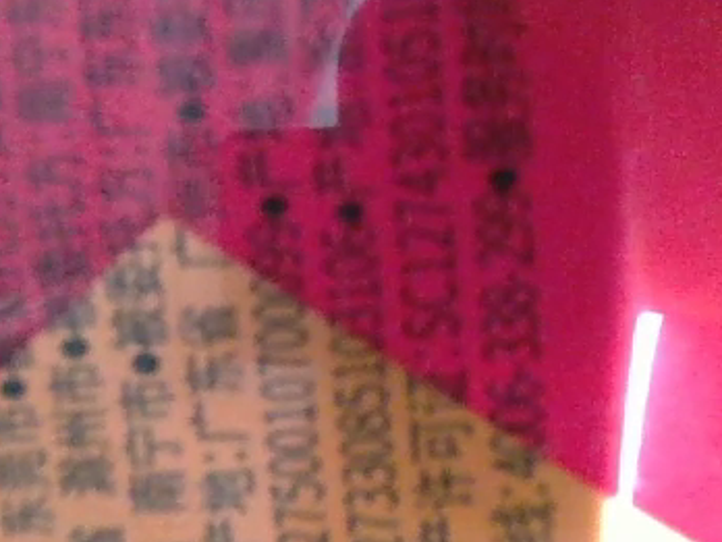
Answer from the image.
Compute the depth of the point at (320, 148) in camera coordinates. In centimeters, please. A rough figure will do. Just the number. 5
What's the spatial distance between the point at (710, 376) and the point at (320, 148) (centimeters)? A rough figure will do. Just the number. 3
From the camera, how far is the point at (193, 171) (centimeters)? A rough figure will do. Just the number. 5
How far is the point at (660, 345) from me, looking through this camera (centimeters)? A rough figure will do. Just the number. 5
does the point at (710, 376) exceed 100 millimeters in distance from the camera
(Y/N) N
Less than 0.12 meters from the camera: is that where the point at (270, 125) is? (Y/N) Y
